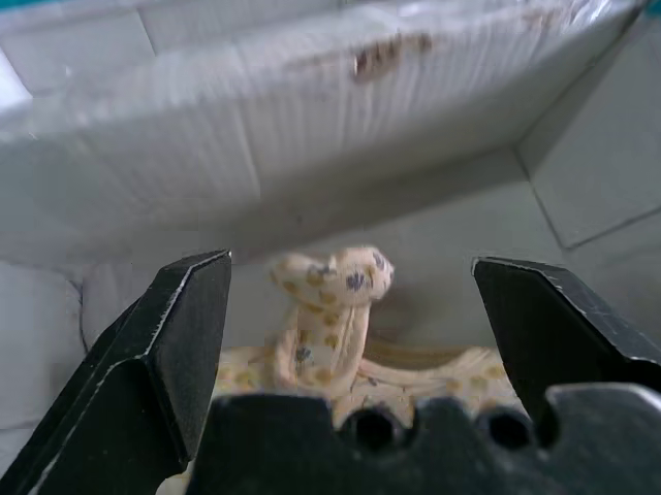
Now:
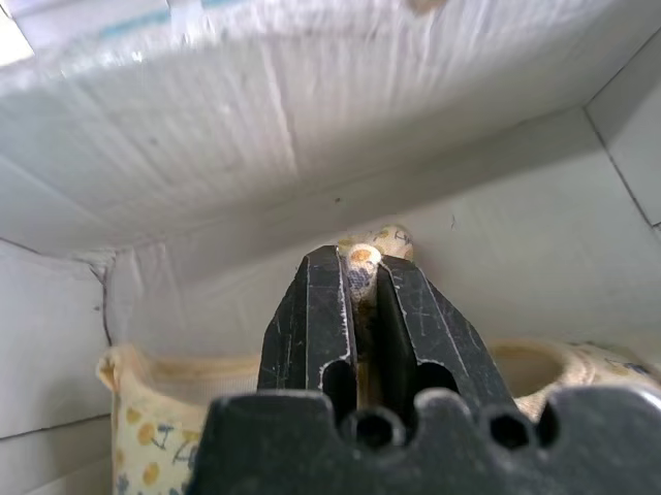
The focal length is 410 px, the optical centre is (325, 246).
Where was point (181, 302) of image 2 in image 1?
hidden
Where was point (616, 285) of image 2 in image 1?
hidden
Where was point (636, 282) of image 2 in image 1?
hidden
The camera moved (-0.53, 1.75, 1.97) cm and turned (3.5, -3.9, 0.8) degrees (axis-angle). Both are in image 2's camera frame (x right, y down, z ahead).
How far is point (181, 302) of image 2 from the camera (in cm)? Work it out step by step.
In image 1: hidden, so can't triangulate
Depth ≈ 16.2 cm
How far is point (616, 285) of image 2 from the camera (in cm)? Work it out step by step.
In image 1: hidden, so can't triangulate
Depth ≈ 15.0 cm
